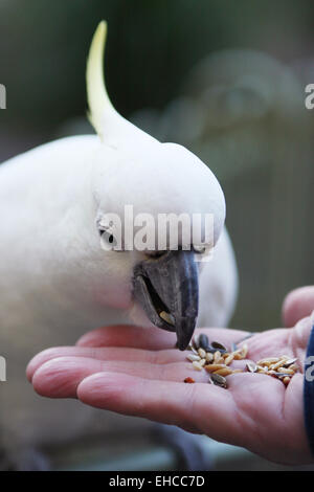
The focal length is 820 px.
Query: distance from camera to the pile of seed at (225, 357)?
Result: ~45.2 centimetres.
